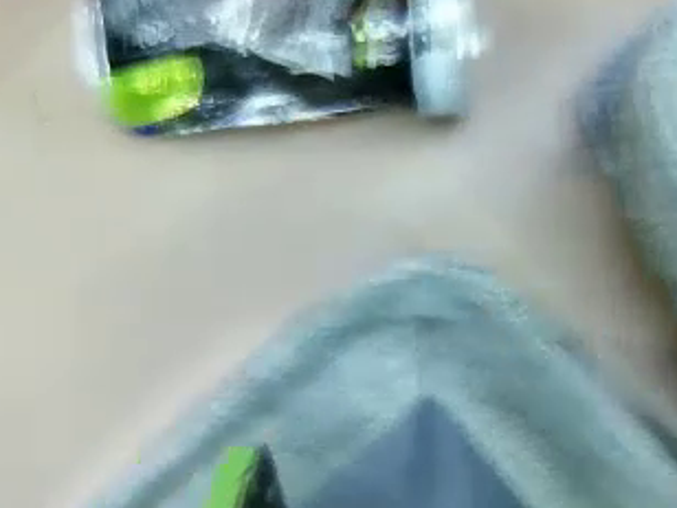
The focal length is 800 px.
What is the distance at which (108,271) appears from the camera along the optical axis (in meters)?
0.292

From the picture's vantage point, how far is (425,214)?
0.879ft

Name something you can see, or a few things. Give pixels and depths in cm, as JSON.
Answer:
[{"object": "dark can", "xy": [275, 40], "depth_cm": 23.9}]

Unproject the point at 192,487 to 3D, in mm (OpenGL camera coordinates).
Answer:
(-49, -78, -256)

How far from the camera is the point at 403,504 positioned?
256 mm

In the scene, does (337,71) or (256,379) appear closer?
(256,379)

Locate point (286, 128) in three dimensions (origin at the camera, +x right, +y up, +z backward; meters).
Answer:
(-0.018, 0.044, -0.280)

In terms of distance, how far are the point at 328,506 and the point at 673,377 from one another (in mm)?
123

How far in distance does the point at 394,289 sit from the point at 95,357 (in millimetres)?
152

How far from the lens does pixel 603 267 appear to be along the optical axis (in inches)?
9.99

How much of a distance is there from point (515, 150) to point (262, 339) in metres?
0.109

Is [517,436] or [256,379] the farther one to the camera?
[517,436]

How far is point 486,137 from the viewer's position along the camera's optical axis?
0.265 meters

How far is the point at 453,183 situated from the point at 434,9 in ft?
0.223

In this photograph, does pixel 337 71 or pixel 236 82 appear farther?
pixel 236 82

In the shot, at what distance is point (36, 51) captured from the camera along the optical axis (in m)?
0.307

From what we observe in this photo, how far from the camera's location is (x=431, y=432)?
25.4 cm

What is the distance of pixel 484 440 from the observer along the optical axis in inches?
9.82
